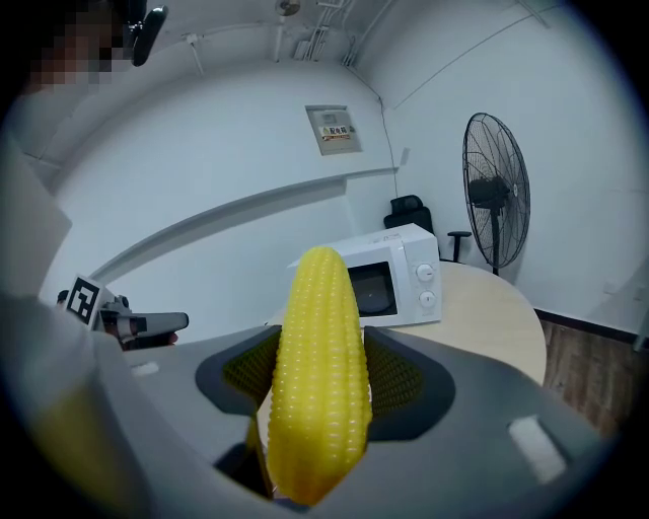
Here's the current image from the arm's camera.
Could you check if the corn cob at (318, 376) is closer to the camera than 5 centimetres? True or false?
False
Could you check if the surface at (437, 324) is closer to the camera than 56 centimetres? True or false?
True
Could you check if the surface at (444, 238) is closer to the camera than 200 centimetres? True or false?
True
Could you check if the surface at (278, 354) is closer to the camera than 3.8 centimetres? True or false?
False
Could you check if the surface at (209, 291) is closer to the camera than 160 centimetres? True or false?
True
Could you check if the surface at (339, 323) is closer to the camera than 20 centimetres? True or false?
True
